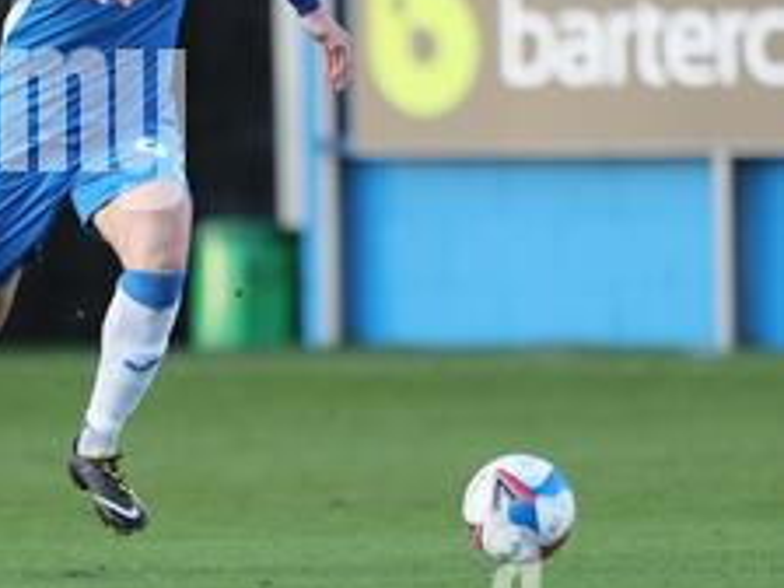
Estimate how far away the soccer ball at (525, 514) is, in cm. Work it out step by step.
Edge pixels: (460, 507), (577, 507)
Real size ≈ 27.6 cm
Apparent size = 577 − 460 = 117 px
Focal length ≈ 5120 px
Distance = focal length × real size ÷ apparent size = 5120 × 27.6 ÷ 117 = 1207.8 cm
